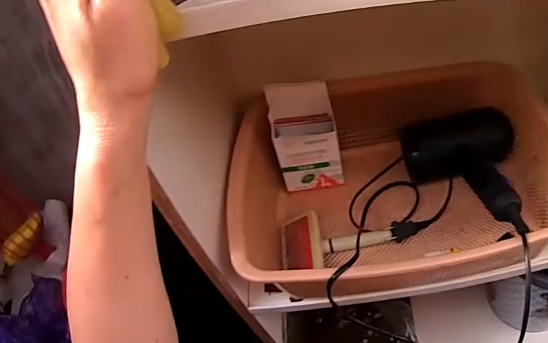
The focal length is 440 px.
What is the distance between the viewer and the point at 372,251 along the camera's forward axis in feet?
1.659

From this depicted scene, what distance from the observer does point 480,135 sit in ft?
1.681

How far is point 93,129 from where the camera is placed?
216 millimetres

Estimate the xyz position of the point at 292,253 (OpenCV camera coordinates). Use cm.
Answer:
(1.9, 9.8, 51.6)

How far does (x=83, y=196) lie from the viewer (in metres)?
0.235

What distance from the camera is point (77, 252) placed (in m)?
0.251

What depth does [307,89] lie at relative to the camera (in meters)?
0.526

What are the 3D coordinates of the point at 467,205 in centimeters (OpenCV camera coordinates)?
(24.2, 4.7, 51.2)

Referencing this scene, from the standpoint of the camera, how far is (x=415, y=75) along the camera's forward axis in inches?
21.02

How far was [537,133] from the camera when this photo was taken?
460 mm

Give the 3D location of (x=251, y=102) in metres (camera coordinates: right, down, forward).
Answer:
(-0.029, -0.086, 0.548)

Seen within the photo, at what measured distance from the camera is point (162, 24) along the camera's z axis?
0.715ft
